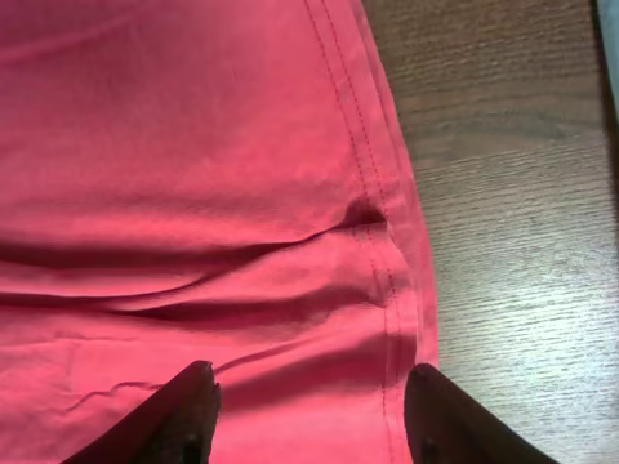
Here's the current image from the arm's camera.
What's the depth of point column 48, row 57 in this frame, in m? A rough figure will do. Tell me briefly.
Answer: The depth is 0.17 m.
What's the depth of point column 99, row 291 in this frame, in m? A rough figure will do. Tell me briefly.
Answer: The depth is 0.20 m.
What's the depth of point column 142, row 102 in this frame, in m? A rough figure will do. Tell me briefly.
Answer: The depth is 0.17 m.
